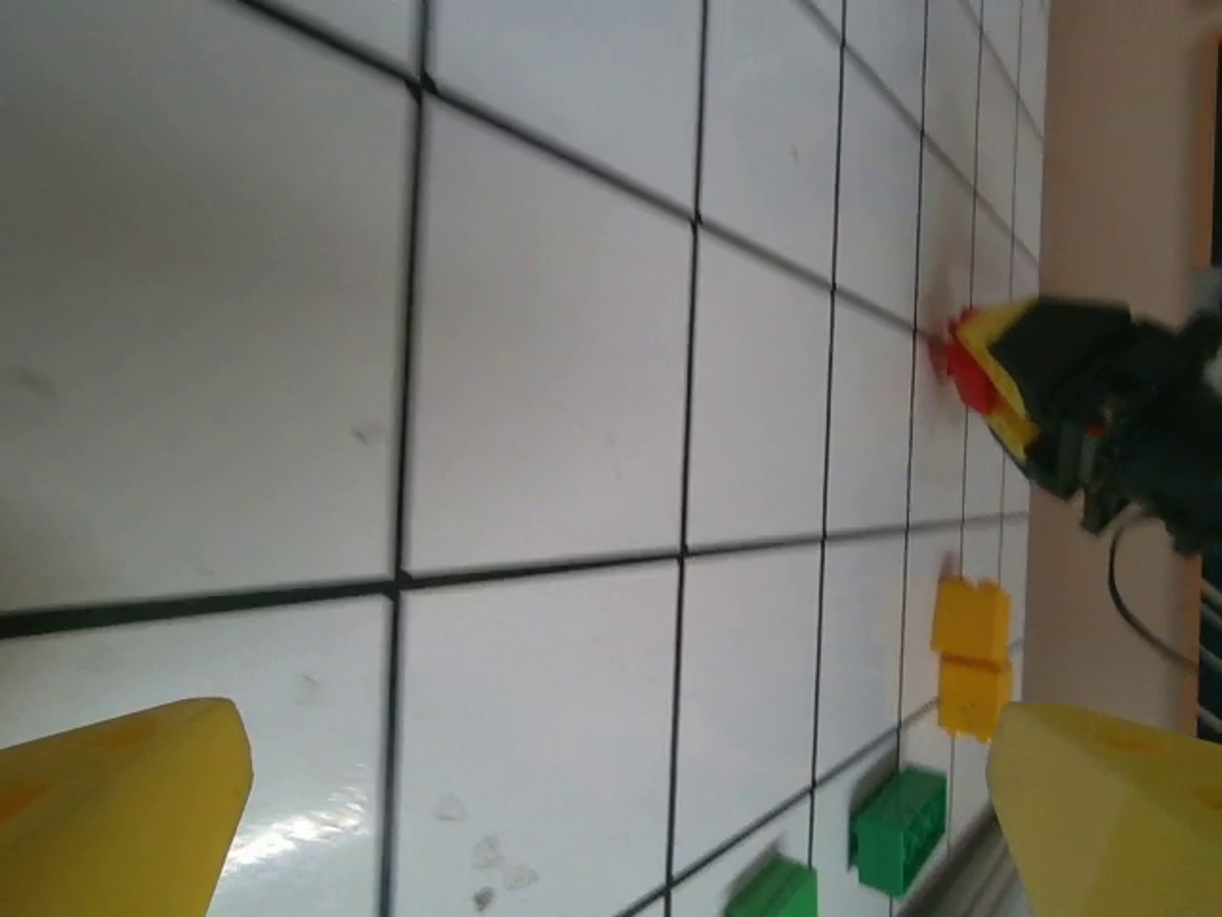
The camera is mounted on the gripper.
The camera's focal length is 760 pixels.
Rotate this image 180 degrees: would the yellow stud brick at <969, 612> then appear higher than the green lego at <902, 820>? No
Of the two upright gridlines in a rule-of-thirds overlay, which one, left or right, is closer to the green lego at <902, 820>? Right
